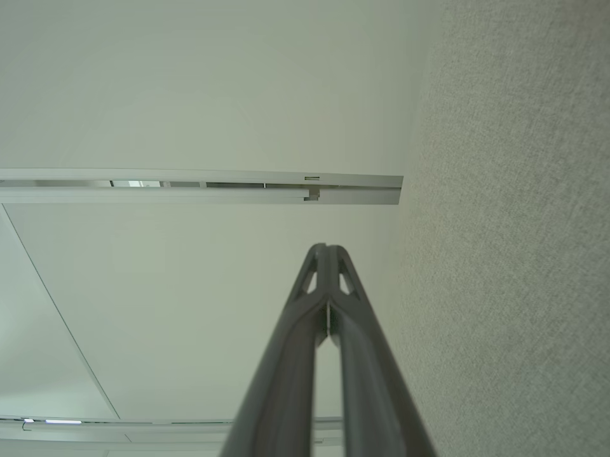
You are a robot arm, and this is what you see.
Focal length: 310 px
How far does the camera sit from the surface at 521,383 (inches)? Digits only.
Answer:
7.2
Does the surface at 523,236 lie beyond 12in of the camera?
Answer:
No.
Quick one: depth of the surface at 501,146 (inches)? Digits only.
Answer:
8.0
How far does the surface at 473,263 lie from the point of view of this shot (inches)? Digits only.
Answer:
9.3
How far does the surface at 602,405 lie from the point of view of this shot (inches)? Digits only.
Answer:
5.2
distance camera the surface at 516,159
I need it in inches. Digits only.
Answer:
7.4
Could you estimate how far the surface at 5,147 is from the camera (inches)? Digits only.
Answer:
25.8
Calculate the distance from the surface at 521,383 to the surface at 602,405. I need it in inches. Digits only.
Answer:
2.1
